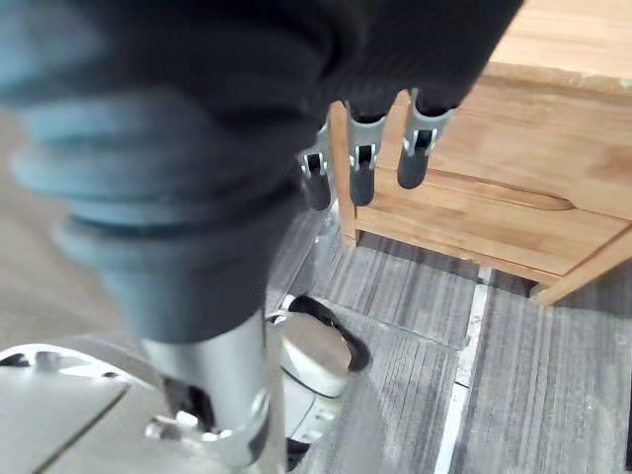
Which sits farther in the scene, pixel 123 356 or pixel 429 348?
pixel 429 348

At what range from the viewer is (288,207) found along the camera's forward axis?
0.242 ft

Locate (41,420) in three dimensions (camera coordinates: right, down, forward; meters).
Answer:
(-0.108, 0.070, 0.129)

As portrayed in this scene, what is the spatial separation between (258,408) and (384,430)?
1.899ft

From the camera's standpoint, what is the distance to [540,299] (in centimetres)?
60.7

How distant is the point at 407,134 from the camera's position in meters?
0.16

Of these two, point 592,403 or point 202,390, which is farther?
point 592,403

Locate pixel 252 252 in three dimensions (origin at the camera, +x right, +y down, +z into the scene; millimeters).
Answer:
(-11, 0, 73)

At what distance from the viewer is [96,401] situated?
140 mm

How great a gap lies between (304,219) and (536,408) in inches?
23.78

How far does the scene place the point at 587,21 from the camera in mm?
267

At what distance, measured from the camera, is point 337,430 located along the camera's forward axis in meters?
0.61

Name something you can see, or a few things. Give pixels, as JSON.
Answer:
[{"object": "wooden nightstand", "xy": [513, 197]}]

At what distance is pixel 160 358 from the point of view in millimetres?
86

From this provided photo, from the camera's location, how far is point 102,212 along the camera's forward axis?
6.2cm

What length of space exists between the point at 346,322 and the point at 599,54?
0.56 meters

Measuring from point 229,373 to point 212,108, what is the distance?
0.239ft

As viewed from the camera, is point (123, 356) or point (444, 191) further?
point (444, 191)
